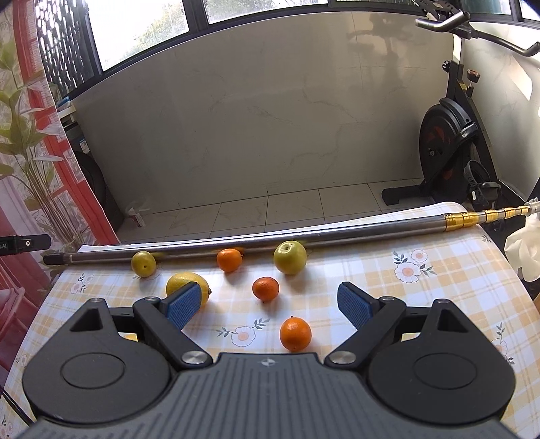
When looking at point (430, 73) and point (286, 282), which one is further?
point (430, 73)

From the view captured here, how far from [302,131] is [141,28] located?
117.7cm

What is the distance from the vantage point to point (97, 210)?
887mm

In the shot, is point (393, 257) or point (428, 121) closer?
point (393, 257)

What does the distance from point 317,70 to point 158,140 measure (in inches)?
37.29

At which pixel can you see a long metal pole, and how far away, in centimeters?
(256, 241), 40.1 centimeters

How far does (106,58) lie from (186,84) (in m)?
0.713

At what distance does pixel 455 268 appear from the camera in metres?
0.287

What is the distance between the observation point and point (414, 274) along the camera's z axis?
0.997 ft

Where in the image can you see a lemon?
(182, 281)

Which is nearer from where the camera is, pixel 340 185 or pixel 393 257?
pixel 393 257

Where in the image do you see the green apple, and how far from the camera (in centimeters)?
[289, 257], 34.1 centimeters

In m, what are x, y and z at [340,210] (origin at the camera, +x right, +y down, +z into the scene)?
(0.373, -0.066, 1.260)

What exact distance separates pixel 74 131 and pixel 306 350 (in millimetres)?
1730

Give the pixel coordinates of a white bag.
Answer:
(525, 242)

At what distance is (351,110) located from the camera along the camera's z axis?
3.770 feet

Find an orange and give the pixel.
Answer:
(265, 288)

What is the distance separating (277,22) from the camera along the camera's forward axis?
2.968 feet

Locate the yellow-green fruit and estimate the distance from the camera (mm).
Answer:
(144, 264), 397 mm

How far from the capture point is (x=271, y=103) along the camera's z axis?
3.829 feet

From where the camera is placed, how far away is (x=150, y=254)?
41.4cm

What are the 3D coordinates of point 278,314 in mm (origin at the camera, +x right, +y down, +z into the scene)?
(14, 118, 310)

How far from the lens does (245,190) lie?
1.481 metres
